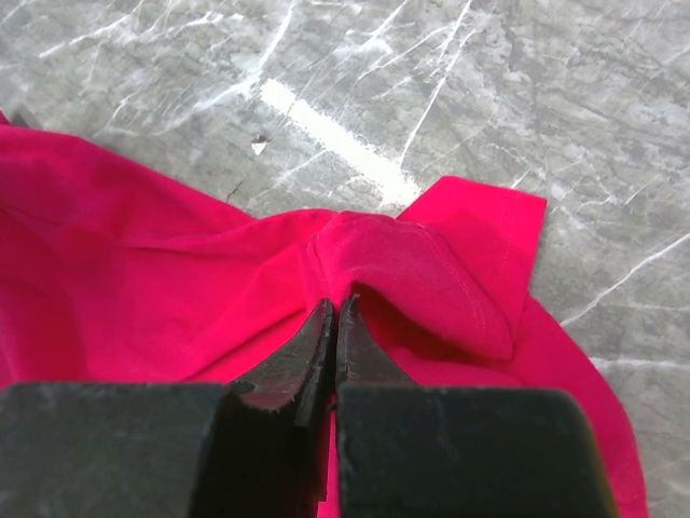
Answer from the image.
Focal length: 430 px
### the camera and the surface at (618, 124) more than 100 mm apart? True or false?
true

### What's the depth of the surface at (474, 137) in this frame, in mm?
240

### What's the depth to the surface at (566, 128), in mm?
228

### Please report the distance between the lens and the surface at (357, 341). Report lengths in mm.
103

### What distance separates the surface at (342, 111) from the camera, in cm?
25.9

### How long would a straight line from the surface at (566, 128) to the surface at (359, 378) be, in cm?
20.8

